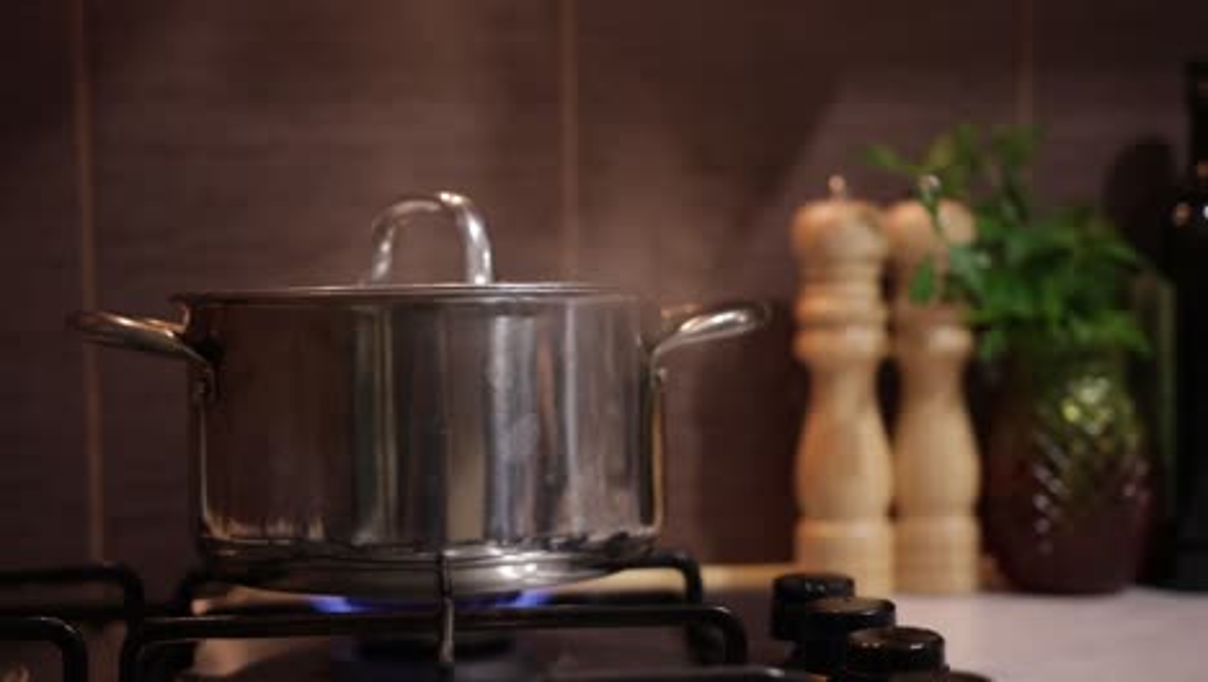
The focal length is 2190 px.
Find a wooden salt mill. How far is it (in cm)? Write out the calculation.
Pixel: (840, 396)
Edges: (835, 179), (865, 592)
Size in pixels = √((865 − 835)² + (592 − 179)²) = 414 px
Real size ≈ 22.8 cm
Distance = focal length × real size ÷ size in pixels = 2190 × 22.8 ÷ 414 = 120.6 cm
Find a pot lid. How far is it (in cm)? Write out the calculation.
Pixel: (385, 259)
Edges: (174, 295), (628, 295)
Size in pixels = 628 − 174 = 454 px
Real size ≈ 22.4 cm
Distance = focal length × real size ÷ size in pixels = 2190 × 22.4 ÷ 454 = 108.1 cm
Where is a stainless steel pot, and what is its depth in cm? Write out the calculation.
Pixel: (422, 422)
Edges: (91, 339), (762, 319)
Size in pixels = √((762 − 91)² + (339 − 319)²) = 671 px
Real size ≈ 30.8 cm
Distance = focal length × real size ÷ size in pixels = 2190 × 30.8 ÷ 671 = 100.5 cm
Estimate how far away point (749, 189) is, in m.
1.274
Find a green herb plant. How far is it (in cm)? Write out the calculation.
Pixel: (1020, 251)
Edges: (884, 145), (1139, 352)
Size in pixels = √((1139 − 884)² + (352 − 145)²) = 328 px
Real size ≈ 18.1 cm
Distance = focal length × real size ÷ size in pixels = 2190 × 18.1 ÷ 328 = 120.9 cm
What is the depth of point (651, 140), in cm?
126.4
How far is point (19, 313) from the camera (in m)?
1.215
